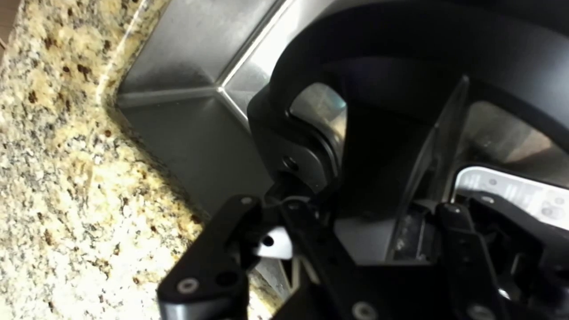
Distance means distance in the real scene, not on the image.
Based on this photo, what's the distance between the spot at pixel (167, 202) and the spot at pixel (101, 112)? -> about 8.0 centimetres
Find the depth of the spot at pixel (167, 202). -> about 22.9 centimetres
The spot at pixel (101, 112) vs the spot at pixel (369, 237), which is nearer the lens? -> the spot at pixel (369, 237)
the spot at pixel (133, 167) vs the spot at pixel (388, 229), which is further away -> the spot at pixel (133, 167)
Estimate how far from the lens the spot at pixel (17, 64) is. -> about 25.0 centimetres
